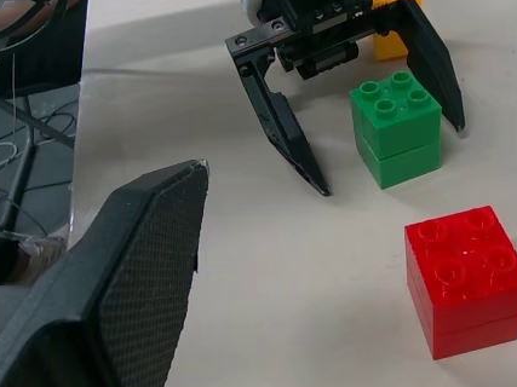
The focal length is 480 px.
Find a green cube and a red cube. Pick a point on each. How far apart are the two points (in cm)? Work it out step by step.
Green cube: at (397, 116), depth ≈ 19.6 cm
Red cube: at (470, 283), depth ≈ 13.3 cm
Difference across the image ≈ 4.9 cm
Depth difference = 19.6 - 13.3 = 6.3 cm
Distance = √(difference across the image² + depth difference²) = √(4.9² + 6.3²) = 8.0 cm
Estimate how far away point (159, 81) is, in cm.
31.8
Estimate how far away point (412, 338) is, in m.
0.160
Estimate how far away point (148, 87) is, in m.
0.313
